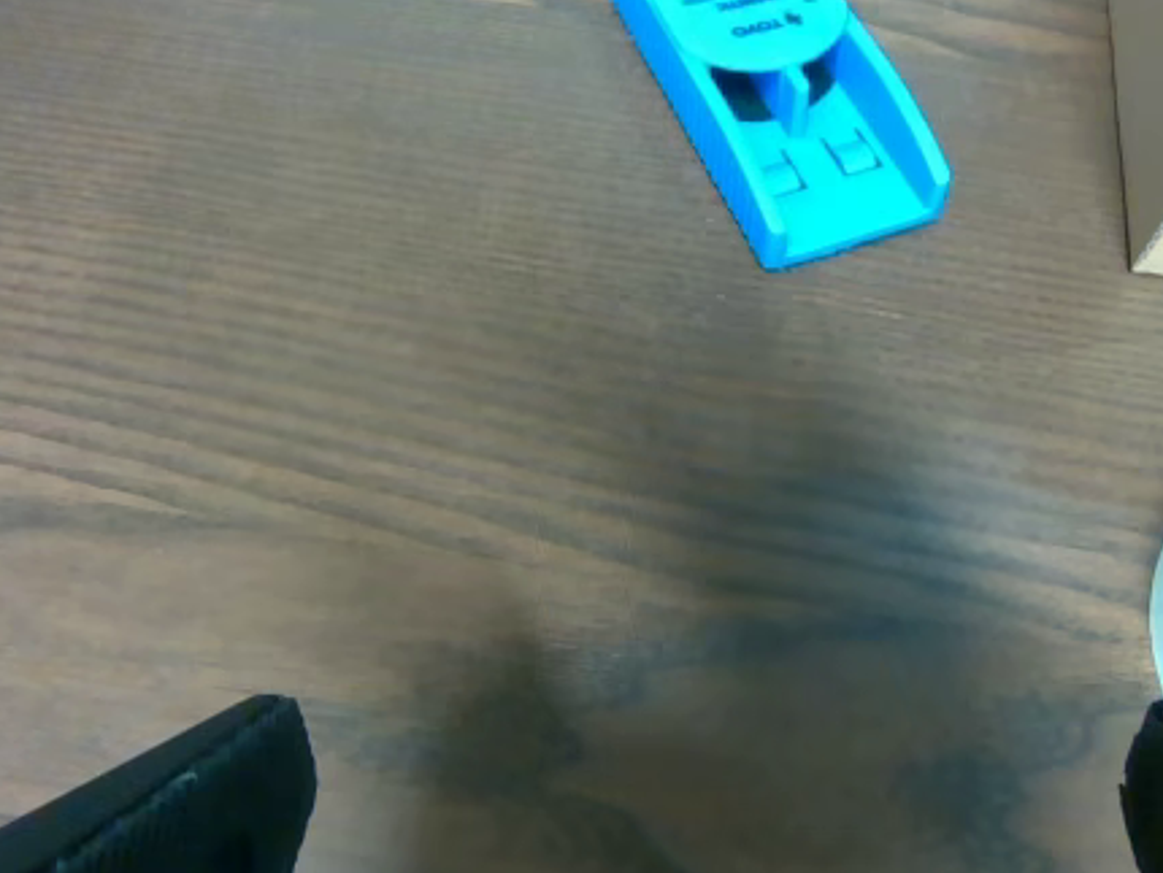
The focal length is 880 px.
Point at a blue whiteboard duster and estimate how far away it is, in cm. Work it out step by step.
Pixel: (818, 147)
Endpoints: (684, 128), (863, 27)
Apparent size = sqrt((863 - 684)^2 + (128 - 27)^2) = 206 px
Real size: about 5.4 cm
Distance from the camera = focal length * real size / apparent size = 880 * 5.4 / 206 = 23.1 cm
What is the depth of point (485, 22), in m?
0.266
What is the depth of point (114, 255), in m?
0.220
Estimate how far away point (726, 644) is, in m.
0.179
